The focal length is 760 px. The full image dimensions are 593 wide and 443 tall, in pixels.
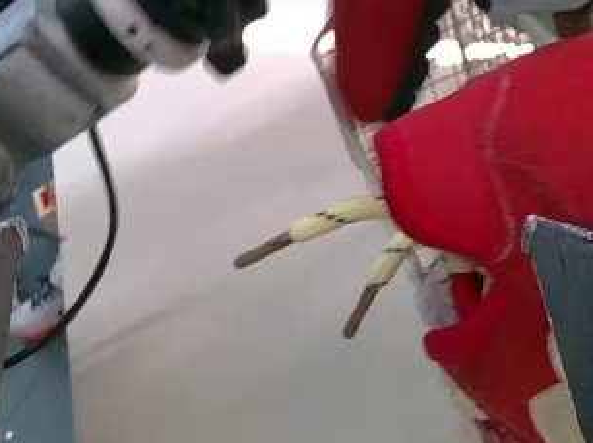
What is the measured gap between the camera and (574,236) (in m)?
0.096

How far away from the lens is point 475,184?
0.448 ft

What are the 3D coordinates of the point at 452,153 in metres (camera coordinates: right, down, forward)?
(0.028, -0.012, 0.139)

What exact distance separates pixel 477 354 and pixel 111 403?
27.0 centimetres

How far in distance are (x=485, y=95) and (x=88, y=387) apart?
312mm

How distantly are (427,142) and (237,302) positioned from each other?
0.890ft

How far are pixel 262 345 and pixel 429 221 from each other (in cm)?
24.6

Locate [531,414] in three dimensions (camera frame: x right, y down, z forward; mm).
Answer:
(46, 38, 154)

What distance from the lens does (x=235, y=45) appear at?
0.963 feet

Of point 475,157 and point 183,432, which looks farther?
point 183,432

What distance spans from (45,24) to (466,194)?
212 mm

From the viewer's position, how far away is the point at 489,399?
0.159m

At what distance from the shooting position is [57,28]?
29.0 cm

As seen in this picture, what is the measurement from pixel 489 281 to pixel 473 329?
11 mm

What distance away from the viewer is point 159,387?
1.239 ft

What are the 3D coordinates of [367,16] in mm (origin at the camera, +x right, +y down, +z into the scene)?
(22, -68, 250)

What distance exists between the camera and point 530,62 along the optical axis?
14.4 cm

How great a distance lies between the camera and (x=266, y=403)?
0.351 meters

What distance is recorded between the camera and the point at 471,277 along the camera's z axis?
156 millimetres

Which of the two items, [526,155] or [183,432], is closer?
[526,155]
